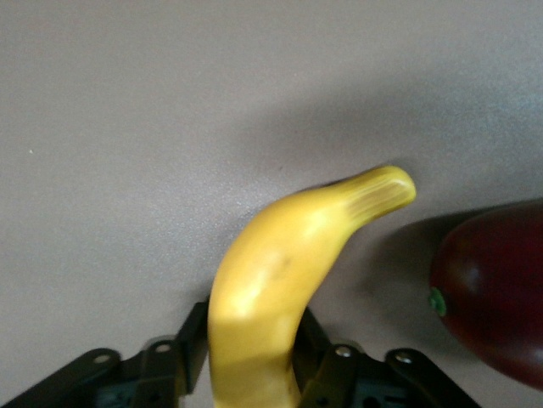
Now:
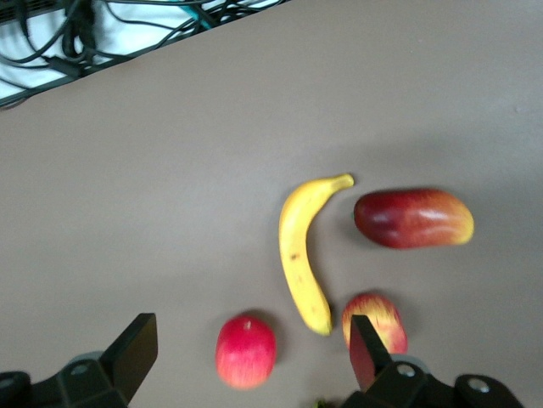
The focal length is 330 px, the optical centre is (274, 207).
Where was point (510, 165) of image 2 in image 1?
out of view
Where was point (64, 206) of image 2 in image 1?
out of view
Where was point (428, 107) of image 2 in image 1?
out of view
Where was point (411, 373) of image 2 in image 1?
on the gripper
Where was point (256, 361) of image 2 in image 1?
out of view
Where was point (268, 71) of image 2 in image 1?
out of view
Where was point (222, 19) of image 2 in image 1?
out of view
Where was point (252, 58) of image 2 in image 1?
out of view
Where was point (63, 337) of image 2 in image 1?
out of view
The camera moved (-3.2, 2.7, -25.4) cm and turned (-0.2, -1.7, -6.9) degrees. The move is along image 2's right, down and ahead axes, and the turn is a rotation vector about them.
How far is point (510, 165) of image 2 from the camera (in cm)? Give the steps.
In image 1: out of view, so can't triangulate
Depth by eye ≈ 35.7 cm
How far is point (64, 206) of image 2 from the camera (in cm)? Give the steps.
In image 1: out of view, so can't triangulate
Depth by eye ≈ 46.9 cm
